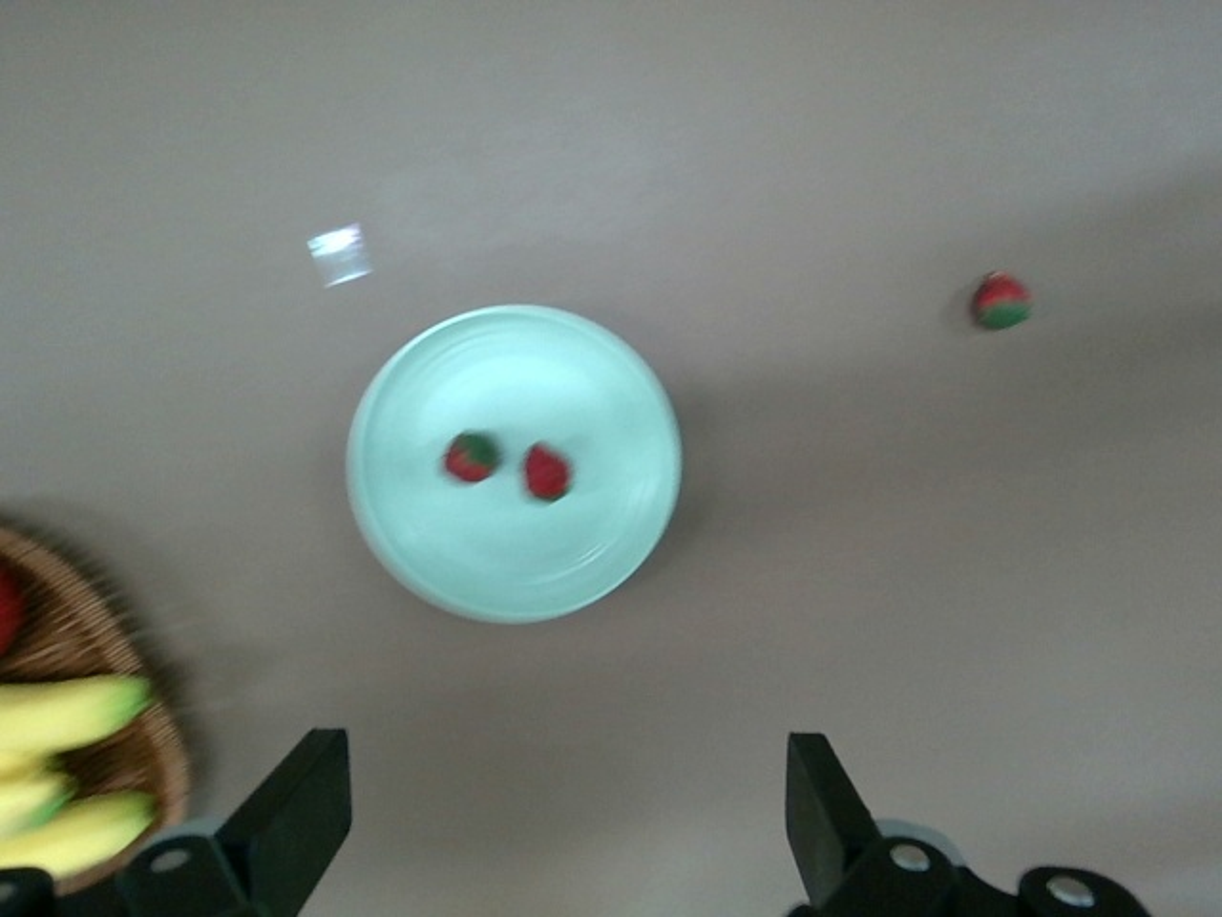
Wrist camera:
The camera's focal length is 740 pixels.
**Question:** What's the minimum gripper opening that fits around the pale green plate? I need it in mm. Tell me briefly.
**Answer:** That'd be about 203 mm.

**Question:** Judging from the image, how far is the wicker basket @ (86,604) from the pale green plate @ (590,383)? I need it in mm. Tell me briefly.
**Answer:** The distance is about 329 mm.

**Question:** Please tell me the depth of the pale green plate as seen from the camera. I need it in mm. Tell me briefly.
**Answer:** The camera is 464 mm from the pale green plate.

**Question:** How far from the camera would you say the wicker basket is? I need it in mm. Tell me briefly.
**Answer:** I'd estimate 436 mm.

